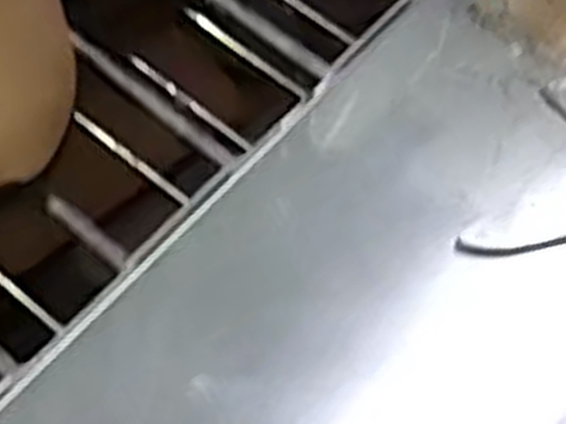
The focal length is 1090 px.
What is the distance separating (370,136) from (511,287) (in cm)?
9.7

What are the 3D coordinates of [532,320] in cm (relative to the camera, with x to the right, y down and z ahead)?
(10.3, 4.5, 44.5)

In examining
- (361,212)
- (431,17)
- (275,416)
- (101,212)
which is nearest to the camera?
(275,416)

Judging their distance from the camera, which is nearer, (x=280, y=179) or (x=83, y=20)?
(x=280, y=179)

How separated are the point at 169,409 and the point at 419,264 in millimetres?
119

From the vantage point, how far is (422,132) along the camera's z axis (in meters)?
0.50

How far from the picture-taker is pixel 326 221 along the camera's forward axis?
47.2cm

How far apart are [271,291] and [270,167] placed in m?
0.06

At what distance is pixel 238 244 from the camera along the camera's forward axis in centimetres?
46.6

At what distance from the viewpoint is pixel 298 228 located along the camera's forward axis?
0.47 meters

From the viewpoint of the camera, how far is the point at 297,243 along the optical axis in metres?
0.47

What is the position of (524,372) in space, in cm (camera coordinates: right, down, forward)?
(9.7, 6.5, 43.4)

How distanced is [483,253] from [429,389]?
0.07m

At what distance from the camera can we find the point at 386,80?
511 millimetres

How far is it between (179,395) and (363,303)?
0.08 metres

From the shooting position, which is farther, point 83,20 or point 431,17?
point 83,20

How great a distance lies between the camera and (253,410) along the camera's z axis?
17.08 inches

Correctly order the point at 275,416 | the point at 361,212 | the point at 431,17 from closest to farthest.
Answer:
1. the point at 275,416
2. the point at 361,212
3. the point at 431,17

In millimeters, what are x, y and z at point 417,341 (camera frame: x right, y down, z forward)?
(55, 53, 441)

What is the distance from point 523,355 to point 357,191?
0.335 feet

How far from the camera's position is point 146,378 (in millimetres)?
443

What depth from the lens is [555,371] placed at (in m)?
0.43

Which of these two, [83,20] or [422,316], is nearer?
[422,316]
